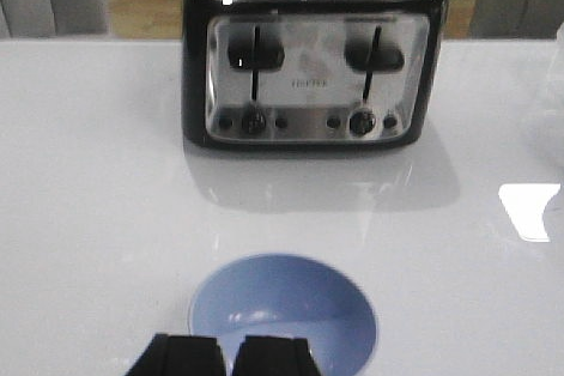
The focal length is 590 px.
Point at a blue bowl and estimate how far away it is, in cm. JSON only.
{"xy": [266, 295], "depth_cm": 47.6}
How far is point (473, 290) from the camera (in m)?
0.511
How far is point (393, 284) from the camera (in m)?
0.516
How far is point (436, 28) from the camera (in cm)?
56.9
